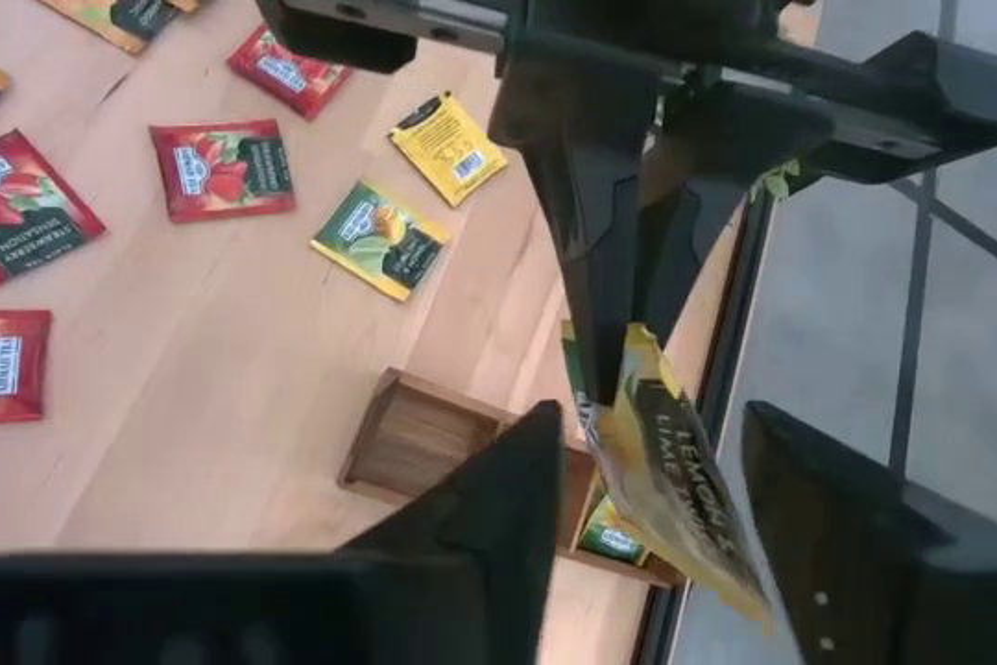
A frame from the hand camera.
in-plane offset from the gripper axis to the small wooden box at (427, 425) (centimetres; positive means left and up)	12.0, -15.6
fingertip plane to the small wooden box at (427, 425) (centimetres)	27.5
